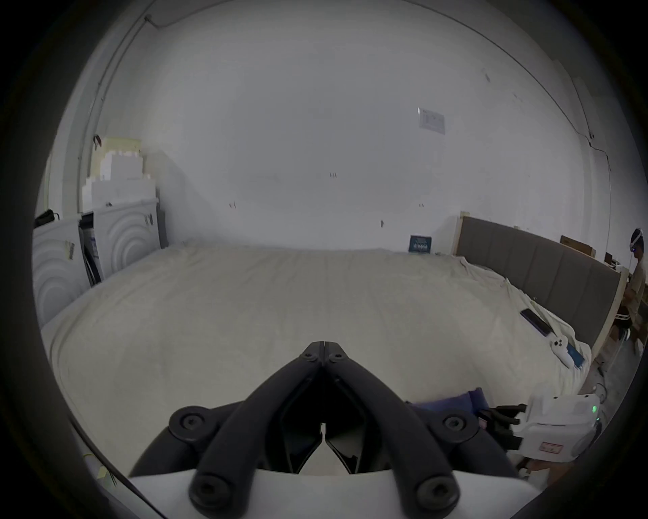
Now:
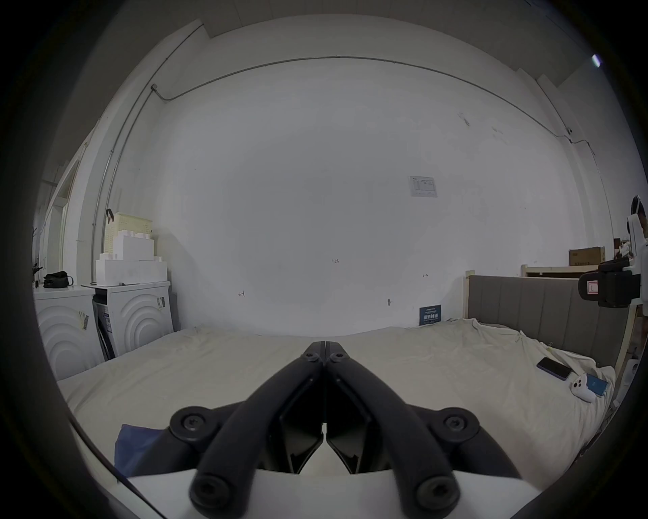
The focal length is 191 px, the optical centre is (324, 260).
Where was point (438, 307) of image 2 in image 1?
[429, 239]
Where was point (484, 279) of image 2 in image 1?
[478, 222]
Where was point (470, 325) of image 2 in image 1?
[458, 262]
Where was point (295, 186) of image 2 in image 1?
[298, 97]
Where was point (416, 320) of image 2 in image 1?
[406, 246]
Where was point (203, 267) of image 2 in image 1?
[194, 179]
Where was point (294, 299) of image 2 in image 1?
[287, 210]
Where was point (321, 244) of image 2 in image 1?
[320, 157]
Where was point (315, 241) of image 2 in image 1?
[314, 152]
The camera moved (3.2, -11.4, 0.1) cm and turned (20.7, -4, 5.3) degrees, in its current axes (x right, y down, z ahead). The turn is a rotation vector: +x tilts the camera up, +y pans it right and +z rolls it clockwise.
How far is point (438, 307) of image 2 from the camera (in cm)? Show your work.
Same point in image 1: (429, 239)
Lens distortion: too large to triangulate
Depth ≈ 116.3 cm
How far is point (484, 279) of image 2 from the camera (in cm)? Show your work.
Same point in image 1: (478, 222)
Lens distortion: too large to triangulate
Depth ≈ 89.6 cm
